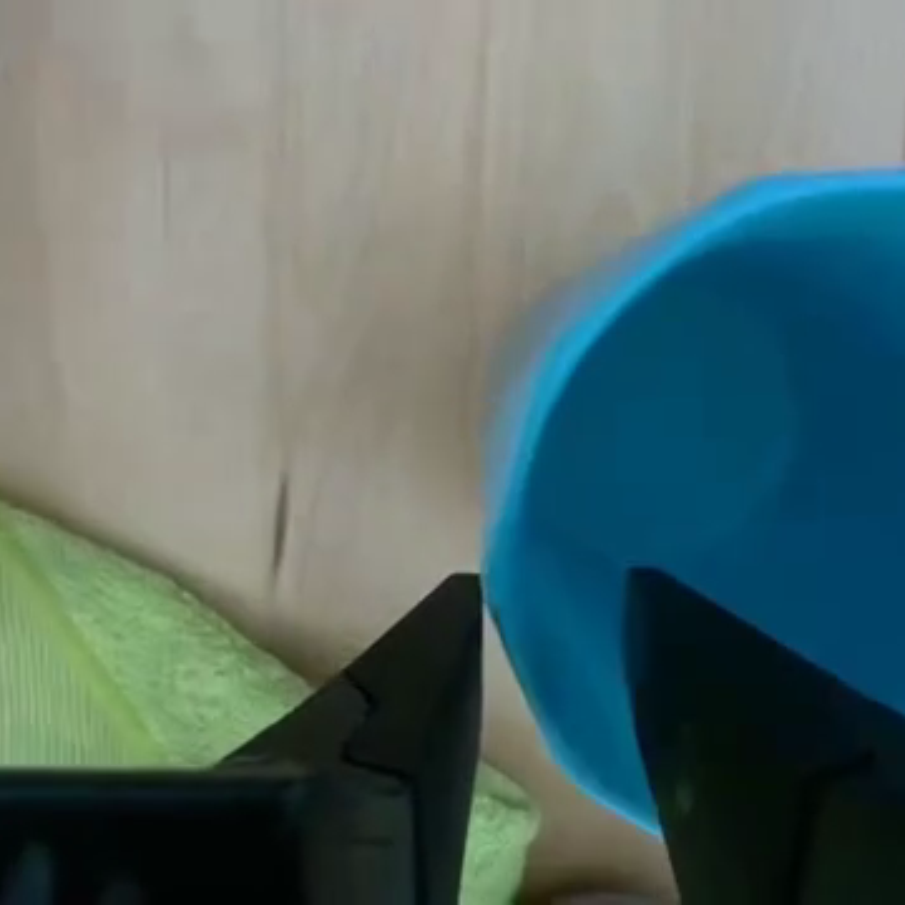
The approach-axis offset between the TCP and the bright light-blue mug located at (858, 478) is 4cm.
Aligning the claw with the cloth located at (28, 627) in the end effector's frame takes 11cm left and 4cm down.
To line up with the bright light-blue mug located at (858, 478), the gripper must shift right.
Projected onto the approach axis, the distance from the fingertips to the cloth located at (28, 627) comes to 6cm.
